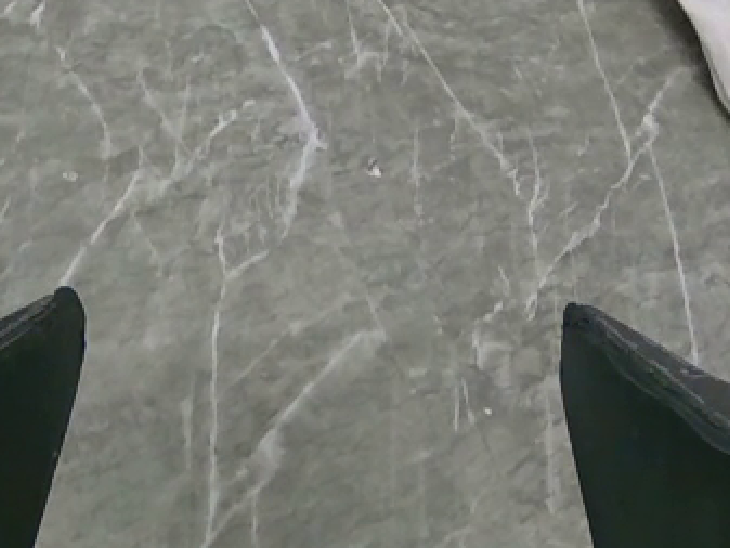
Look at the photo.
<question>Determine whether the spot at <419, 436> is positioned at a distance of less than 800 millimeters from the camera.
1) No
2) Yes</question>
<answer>2</answer>
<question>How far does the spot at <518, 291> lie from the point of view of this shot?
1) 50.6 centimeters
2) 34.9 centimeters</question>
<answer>1</answer>
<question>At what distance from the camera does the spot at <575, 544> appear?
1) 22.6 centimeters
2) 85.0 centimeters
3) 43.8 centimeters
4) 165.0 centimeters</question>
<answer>3</answer>
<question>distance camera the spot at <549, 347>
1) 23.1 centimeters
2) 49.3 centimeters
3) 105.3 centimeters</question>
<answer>2</answer>
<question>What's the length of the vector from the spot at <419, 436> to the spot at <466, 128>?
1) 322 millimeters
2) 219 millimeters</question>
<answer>2</answer>
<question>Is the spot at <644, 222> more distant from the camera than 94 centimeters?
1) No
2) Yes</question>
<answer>1</answer>
